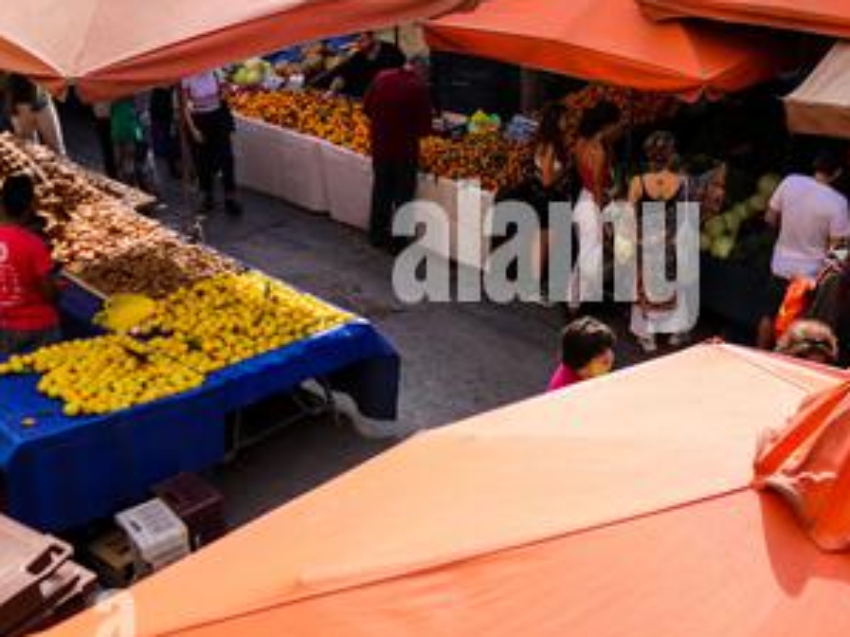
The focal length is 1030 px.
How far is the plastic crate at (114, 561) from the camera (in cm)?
548.0
